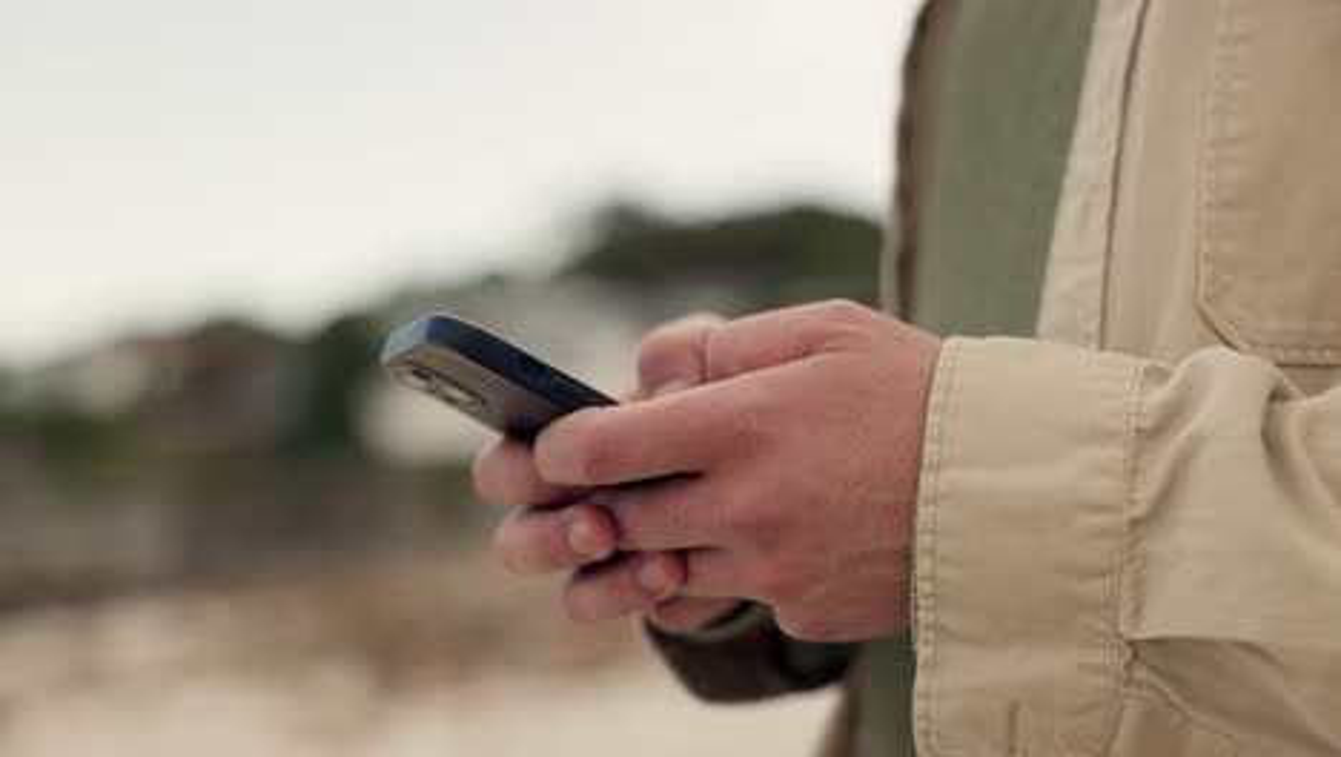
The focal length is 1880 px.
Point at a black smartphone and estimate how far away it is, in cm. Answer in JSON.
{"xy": [485, 377], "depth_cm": 59.7}
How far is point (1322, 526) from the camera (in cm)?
53.5
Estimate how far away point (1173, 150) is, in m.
0.625
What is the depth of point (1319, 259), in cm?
60.1
